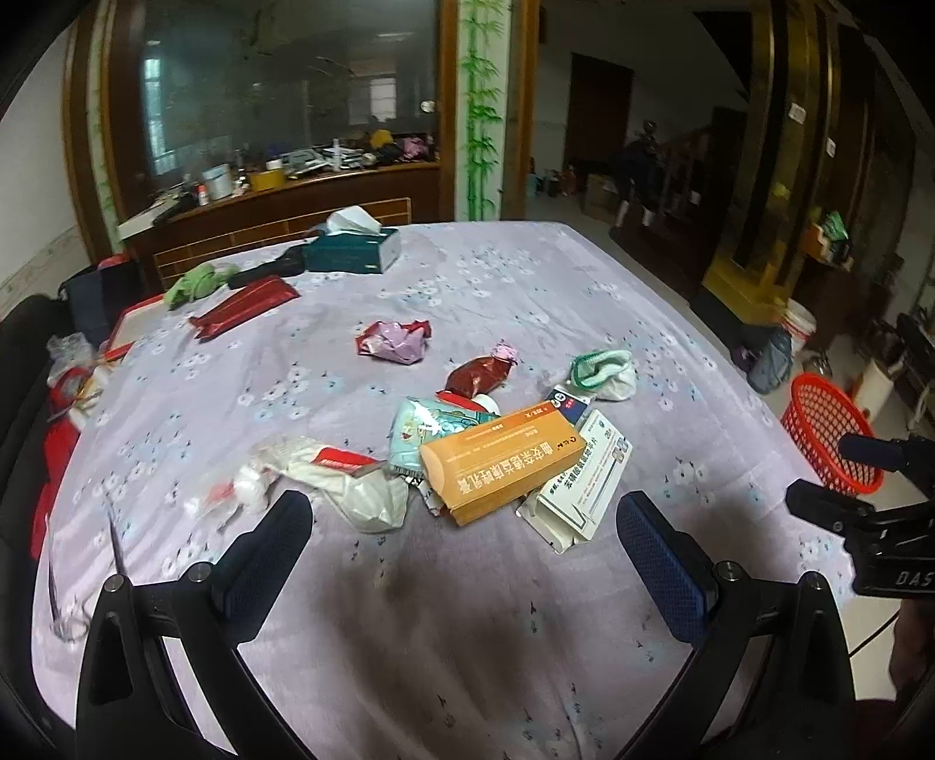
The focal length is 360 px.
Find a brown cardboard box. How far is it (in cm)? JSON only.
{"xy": [482, 468], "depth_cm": 21.6}
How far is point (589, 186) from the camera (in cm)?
322.8
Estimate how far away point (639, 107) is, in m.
3.254
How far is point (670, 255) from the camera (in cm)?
239.9
